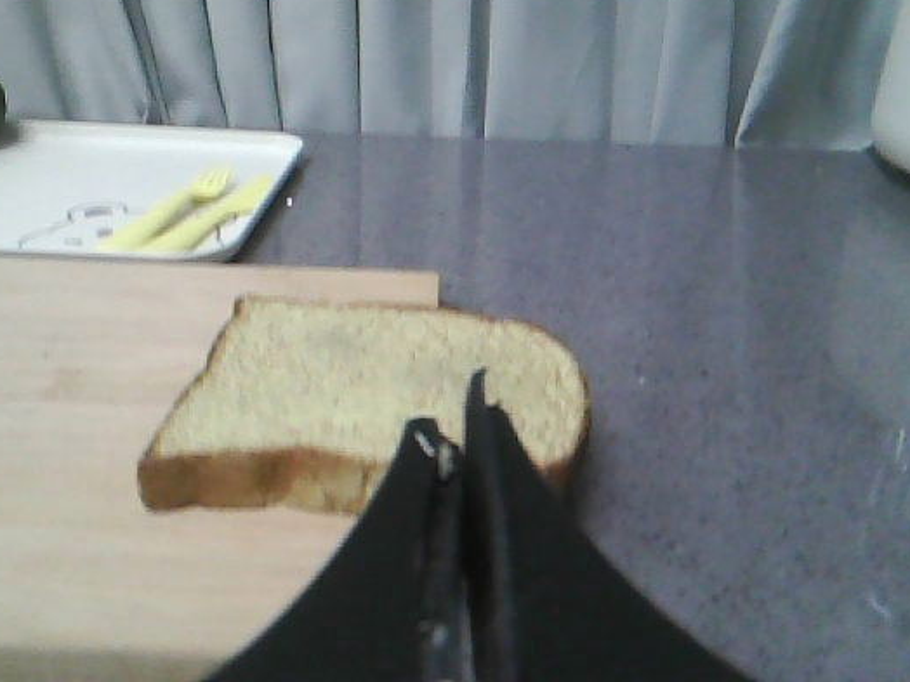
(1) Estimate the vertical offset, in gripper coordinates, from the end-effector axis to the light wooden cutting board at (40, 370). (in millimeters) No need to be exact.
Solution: Down: 94 millimetres.
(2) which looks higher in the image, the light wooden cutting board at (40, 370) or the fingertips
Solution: The light wooden cutting board at (40, 370).
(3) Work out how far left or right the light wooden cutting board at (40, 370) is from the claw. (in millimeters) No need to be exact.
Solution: Left: 162 millimetres.
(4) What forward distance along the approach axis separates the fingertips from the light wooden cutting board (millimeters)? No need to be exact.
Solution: 200 millimetres.
